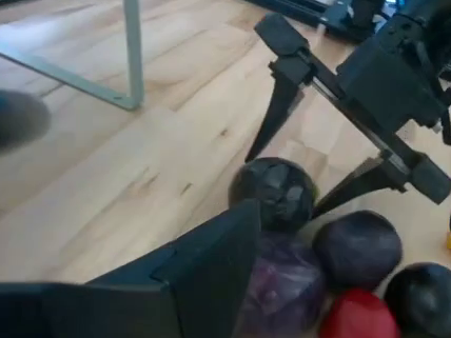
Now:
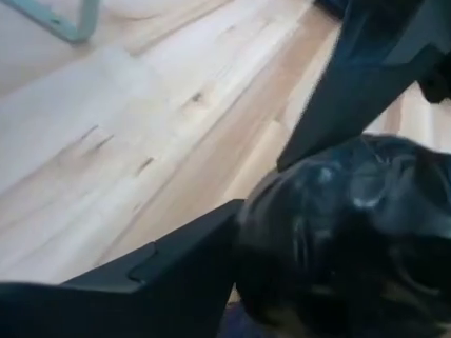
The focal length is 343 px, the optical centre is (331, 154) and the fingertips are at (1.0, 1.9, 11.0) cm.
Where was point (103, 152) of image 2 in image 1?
[155, 183]
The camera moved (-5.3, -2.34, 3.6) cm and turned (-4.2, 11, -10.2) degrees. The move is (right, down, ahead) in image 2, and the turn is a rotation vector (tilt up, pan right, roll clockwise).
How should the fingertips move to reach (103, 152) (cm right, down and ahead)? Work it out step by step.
In image 1: (155, 183)
Lens distortion: small
Without the rotation = (155, 183) rotated by (4.2, -11, 10.2) degrees = (61, 118)
Disparity in x = 61 − 103 = -42 px
Pixels from centre = 61 − 331 = -270 px
Depth = (focal length × move right − pixels from centre × move ahead) ÷ disparity = (343 × (-5.3) − (-270) × 3.6) ÷ (-42) = (-1817.9 − (-972)) ÷ (-42) = -845.9 ÷ (-42) = 20.1 cm
Right of the camera ≈ -13.5 cm
Down from the camera ≈ -0.2 cm
From the fingertips = (right, down, depth) − fingertips = (-13.5, -0.2, 20.1) − (1.0, 1.9, 11.0) = (-14.5, -2.1, 9.1) cm
Would closing now pinch that exact spot? no
